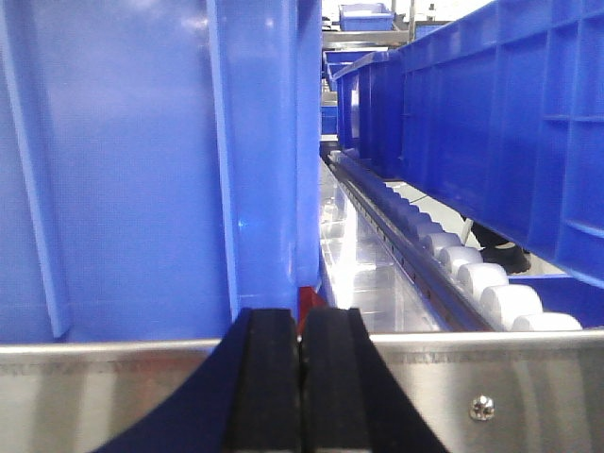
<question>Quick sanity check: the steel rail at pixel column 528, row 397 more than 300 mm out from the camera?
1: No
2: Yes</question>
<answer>1: No</answer>
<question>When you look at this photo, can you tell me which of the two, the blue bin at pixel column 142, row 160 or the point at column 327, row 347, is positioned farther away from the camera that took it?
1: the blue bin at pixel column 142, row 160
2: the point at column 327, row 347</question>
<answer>1: the blue bin at pixel column 142, row 160</answer>
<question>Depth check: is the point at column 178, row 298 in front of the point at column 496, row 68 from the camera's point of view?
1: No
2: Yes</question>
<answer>2: Yes</answer>
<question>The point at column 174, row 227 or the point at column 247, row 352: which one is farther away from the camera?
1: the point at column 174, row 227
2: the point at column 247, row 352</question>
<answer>1: the point at column 174, row 227</answer>
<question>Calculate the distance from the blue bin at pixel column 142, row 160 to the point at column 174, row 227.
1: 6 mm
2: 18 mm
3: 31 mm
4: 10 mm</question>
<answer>3: 31 mm</answer>
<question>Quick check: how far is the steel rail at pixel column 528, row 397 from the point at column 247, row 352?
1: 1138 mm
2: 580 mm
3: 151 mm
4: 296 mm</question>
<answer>3: 151 mm</answer>
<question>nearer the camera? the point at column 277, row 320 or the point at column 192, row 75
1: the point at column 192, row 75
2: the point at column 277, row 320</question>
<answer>2: the point at column 277, row 320</answer>
